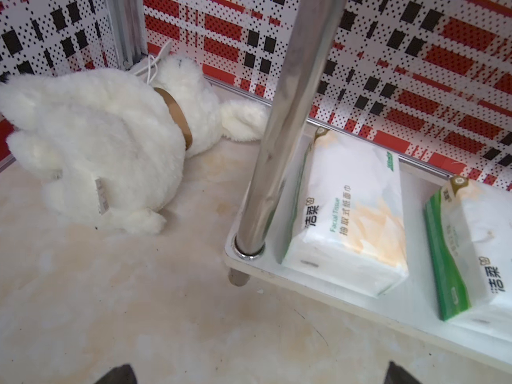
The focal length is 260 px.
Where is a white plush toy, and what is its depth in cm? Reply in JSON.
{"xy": [106, 135], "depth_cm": 21.7}
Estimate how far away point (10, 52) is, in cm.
32.6
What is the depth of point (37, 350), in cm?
22.2
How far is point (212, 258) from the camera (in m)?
0.298
